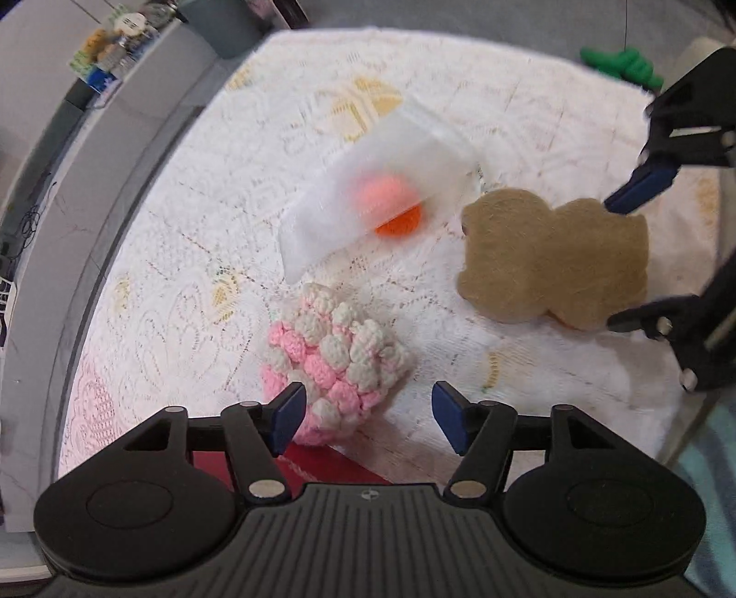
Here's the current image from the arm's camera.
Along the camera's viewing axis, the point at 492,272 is 166 millimeters out.
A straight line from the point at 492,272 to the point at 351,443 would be 128 millimeters long.
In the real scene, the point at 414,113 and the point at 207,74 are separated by 1452 millimeters, point to point.
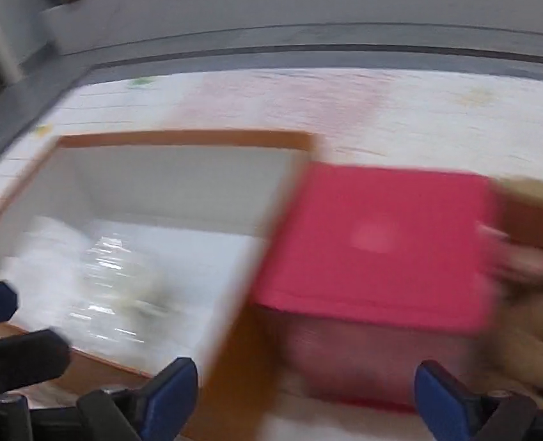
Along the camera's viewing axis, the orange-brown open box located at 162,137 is 406 millimeters out.
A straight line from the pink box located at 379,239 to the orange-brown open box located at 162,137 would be 231 millimeters long.
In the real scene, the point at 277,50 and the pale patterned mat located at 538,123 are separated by 1332 millimeters, point to point.
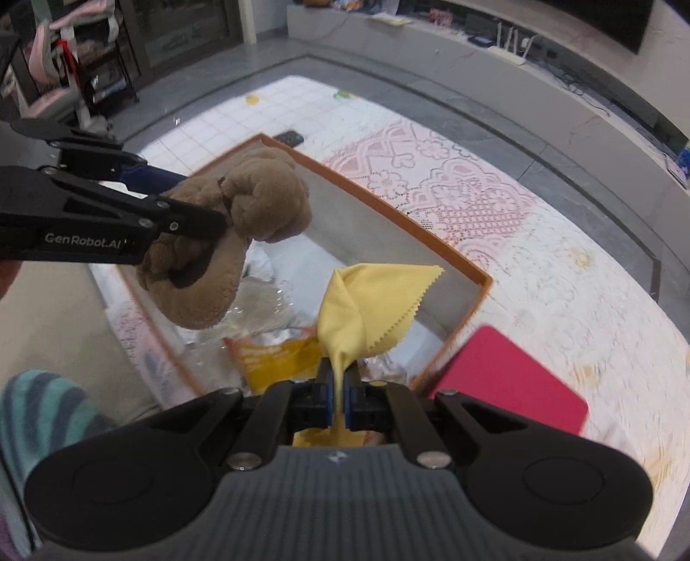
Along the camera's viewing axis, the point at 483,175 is 457 millimeters out.
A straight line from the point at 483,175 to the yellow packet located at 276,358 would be 420 millimeters long.
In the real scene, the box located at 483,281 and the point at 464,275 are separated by 17 millimeters, point to point.
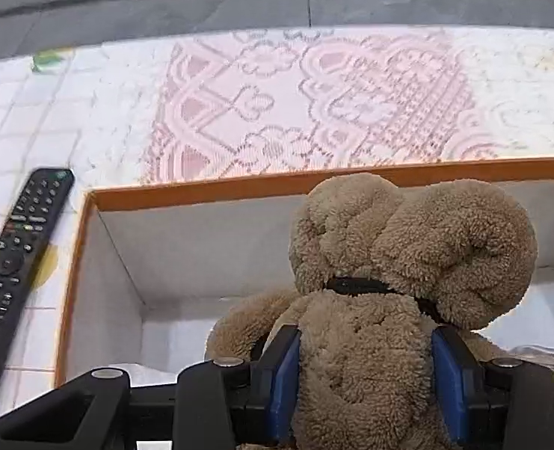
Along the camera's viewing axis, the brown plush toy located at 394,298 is 140 millimeters out.
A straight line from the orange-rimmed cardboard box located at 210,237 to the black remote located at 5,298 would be 167 millimeters long.
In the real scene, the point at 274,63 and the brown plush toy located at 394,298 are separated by 408 millimeters, point to point.
